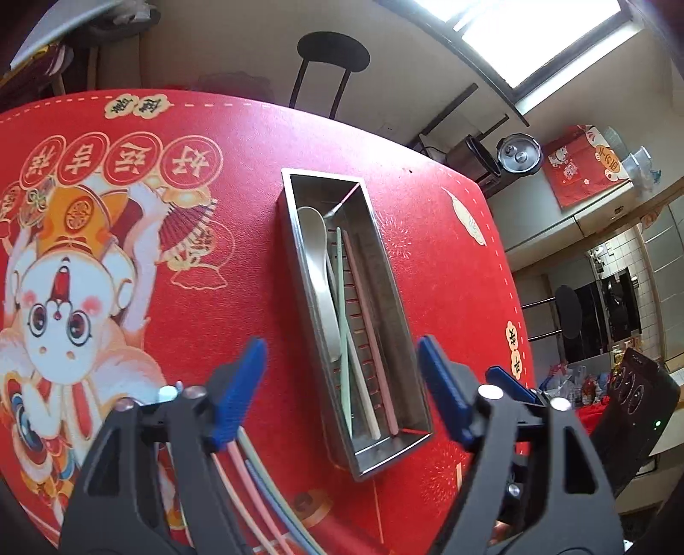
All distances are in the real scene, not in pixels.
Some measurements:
range the spot at pixel (350, 395) to the spot at pixel (328, 147):
12 inches.
the spot at pixel (300, 71) depth value:
24 inches.
the spot at pixel (328, 147)-the spot at pixel (295, 219) closer to camera:
The spot at pixel (295, 219).
depth reading for the spot at pixel (403, 492):
8 inches.
the spot at pixel (293, 303) depth value:
9 inches.
